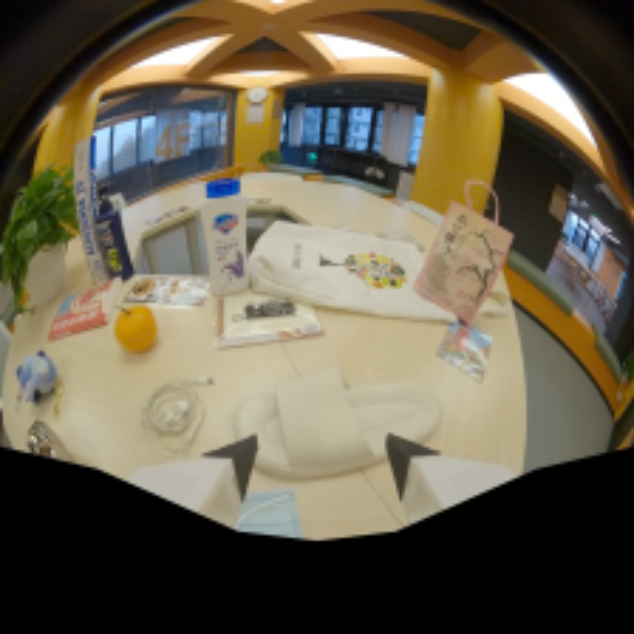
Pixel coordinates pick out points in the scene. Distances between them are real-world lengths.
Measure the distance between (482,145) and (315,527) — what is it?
2.81 metres

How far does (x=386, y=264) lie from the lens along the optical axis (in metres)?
0.56

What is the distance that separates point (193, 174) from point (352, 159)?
3.12 m

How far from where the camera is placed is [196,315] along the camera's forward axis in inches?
15.06

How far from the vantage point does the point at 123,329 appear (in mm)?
270

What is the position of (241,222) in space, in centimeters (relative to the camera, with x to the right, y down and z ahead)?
(-11.8, -15.2, 35.6)

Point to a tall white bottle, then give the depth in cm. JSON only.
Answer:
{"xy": [227, 239], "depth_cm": 36.2}

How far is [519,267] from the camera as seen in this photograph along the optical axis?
6.448ft

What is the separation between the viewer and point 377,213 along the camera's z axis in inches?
35.86

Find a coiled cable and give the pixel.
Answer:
[174,411]

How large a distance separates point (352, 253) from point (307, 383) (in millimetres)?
407

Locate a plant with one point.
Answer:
(35, 219)

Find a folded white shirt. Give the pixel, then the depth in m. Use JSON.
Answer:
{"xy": [341, 270], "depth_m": 0.512}

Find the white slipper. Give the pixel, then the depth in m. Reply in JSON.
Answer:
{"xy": [324, 420], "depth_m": 0.231}

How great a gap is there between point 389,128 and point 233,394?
5.06 meters

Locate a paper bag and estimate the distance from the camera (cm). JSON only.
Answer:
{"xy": [462, 261], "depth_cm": 41.7}

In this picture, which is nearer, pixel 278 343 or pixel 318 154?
pixel 278 343

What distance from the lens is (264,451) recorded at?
0.718ft

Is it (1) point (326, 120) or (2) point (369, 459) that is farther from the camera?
(1) point (326, 120)

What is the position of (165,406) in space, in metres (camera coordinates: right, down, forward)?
(-0.190, 0.110, 0.253)

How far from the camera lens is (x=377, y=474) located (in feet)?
0.74

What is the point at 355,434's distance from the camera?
222 millimetres

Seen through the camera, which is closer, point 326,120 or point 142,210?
point 142,210
